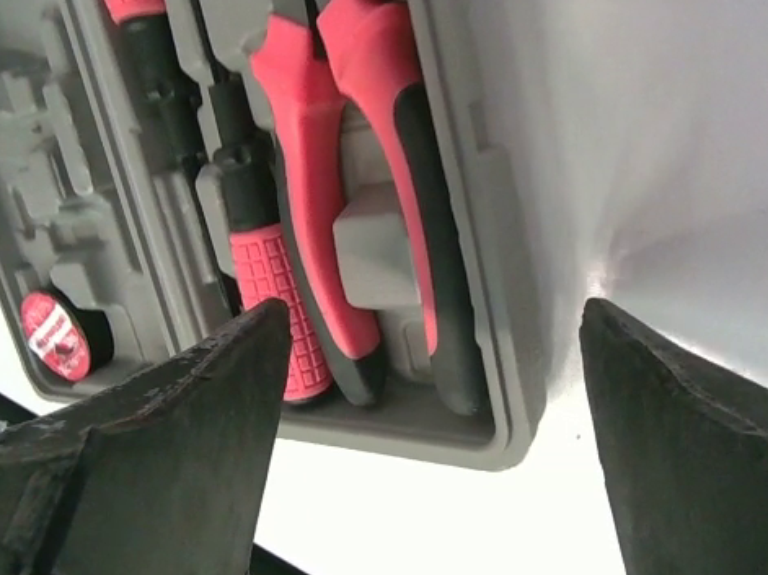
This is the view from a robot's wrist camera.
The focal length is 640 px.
Sharing only one half of the picture, left or right, which half would mostly leave out the grey rounded-corner rectangular plastic case at (x=48, y=157)?
[A] right
[B] left
-> A
To slide the grey rounded-corner rectangular plastic case at (x=48, y=157) toward the centre of the photo, which side of it should you push on, left or right?
[A] left
[B] right
-> A
